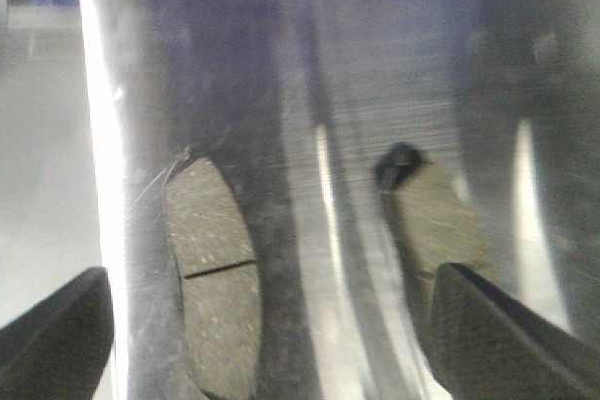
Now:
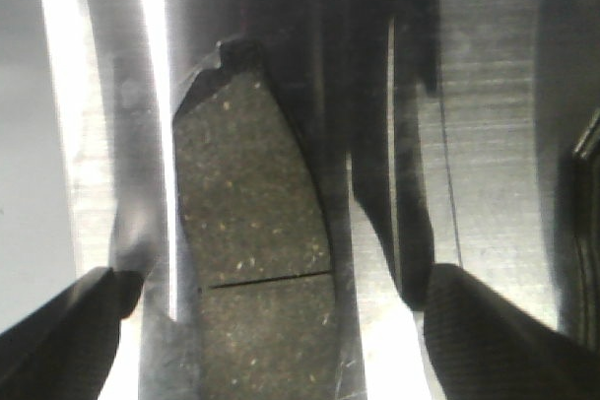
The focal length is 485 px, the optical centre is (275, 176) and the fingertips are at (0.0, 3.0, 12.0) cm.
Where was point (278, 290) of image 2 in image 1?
[226, 273]
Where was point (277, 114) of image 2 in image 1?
[219, 176]
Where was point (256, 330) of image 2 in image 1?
[215, 299]
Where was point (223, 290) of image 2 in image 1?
[194, 276]
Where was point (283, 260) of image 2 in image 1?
[228, 255]
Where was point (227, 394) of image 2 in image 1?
[199, 343]
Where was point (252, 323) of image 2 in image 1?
[213, 295]
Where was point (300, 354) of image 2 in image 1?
[241, 311]
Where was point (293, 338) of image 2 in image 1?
[237, 302]
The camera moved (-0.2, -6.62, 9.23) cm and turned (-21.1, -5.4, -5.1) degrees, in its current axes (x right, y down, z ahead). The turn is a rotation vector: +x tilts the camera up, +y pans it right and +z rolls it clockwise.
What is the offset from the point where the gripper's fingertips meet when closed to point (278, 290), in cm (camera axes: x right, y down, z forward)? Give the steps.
Same point in image 1: (226, 273)
Lens distortion: small
Corrected for the turn = (226, 273) rotated by (21.1, 5.4, 5.1) degrees = (272, 90)
Shift in y = 90 - 290 = -200 px
Pixels from centre = 90 - 176 = -86 px
Depth = (focal length * move down - pixels from centre * move ahead) / shift = (485 * (-6.62) - (-86) * 9.23) / (-200) = (-3210.7 - (-793.78)) / (-200) = -2416.92 / (-200) = 12.1 cm
Right of the camera = (x - centre x) * depth / focal length = (278 - 275) * 12.1 / 485 = 0.1 cm
Down from the camera = (y - centre y) * depth / focal length = (290 - 176) * 12.1 / 485 = 2.8 cm
Offset = (right, down, depth) - fingertips = (0.1, 2.8, 12.1) - (0.0, 3.0, 12.0) = (0.1, -0.2, 0.1) cm
Would the fingertips close on that exact spot? yes
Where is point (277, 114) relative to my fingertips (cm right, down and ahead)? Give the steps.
Same point in image 1: (219, 176)
Lens distortion: small
Corrected for the turn = (219, 176) rotated by (21.1, 5.4, 5.1) degrees = (272, -14)
Shift in y = -14 - 114 = -128 px
Pixels from centre = -14 - 176 = -190 px
Depth = (focal length * move down - pixels from centre * move ahead) / shift = (485 * (-6.62) - (-190) * 9.23) / (-128) = (-3210.7 - (-1753.7)) / (-128) = -1457 / (-128) = 11.4 cm
Right of the camera = (x - centre x) * depth / focal length = (277 - 275) * 11.4 / 485 = 0.0 cm
Down from the camera = (y - centre y) * depth / focal length = (114 - 176) * 11.4 / 485 = -1.5 cm
Offset = (right, down, depth) - fingertips = (0.0, -1.5, 11.4) - (0.0, 3.0, 12.0) = (0.0, -4.5, -0.6) cm
Would the fingertips close on that exact spot? no
